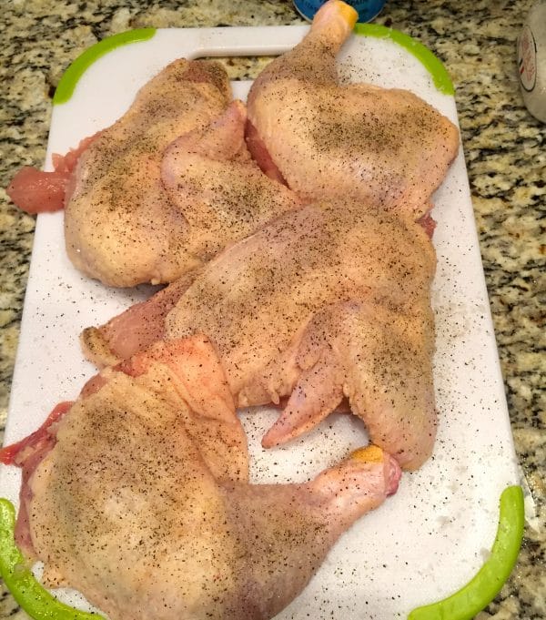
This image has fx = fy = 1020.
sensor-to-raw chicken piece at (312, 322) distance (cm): 58.8
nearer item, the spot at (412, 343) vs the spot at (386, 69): spot at (412, 343)
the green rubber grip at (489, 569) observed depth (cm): 58.8
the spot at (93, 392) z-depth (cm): 58.4
